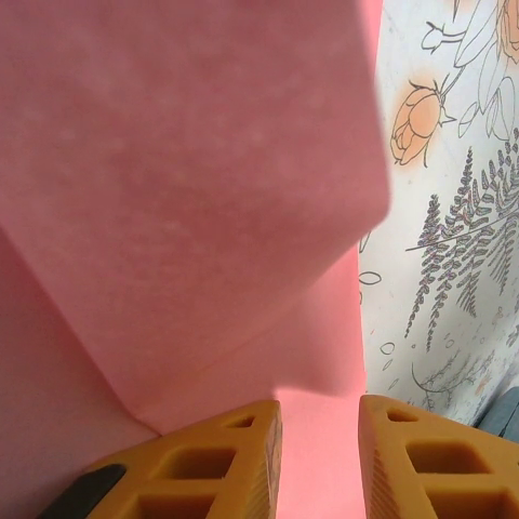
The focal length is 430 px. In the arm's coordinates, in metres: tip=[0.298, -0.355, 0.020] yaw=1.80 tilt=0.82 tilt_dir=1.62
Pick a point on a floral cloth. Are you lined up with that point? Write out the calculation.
Floral cloth: at (490, 250)
Going straight down, the gripper lands at: (297, 400)
Error right in the picture ≈ 0.111 m
Error up in the picture ≈ -0.010 m, ignoring height (the point only appears above the landing spot because of the viewpoint)
Picture right, in the arm's axes = (cos(yaw), sin(yaw)) = (cos(1.80), sin(1.80)) = (-0.227, 0.974)
Picture up, in the arm's axes = (-sin(yaw), cos(yaw)) = (-0.974, -0.227)
Move = error right · picture right + error up · picture up = 0.111 · (-0.227, 0.974) + (-0.010) · (-0.974, -0.227) = (-0.015, 0.110) m
Target = tip + move = (0.298, -0.355) + (-0.015, 0.110) = (0.283, -0.245) m
Length of the move = √((-0.015)² + 0.110²) = 0.111 m
Lined up (within 0.02 m)? 0.111 ≥ 0.02, so no
